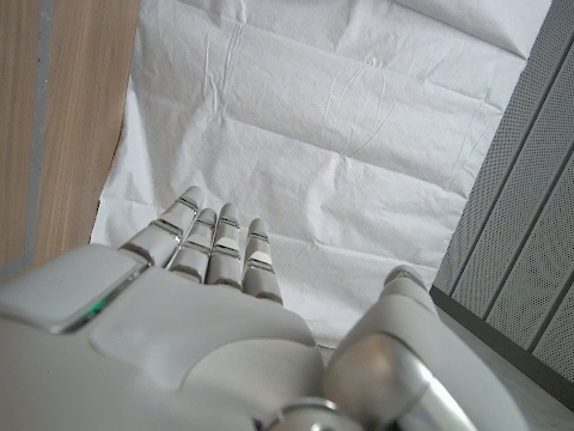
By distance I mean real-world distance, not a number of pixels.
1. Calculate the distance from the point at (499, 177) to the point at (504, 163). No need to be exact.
3 in
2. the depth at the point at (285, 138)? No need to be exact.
24 in
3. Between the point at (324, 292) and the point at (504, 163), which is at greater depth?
the point at (504, 163)
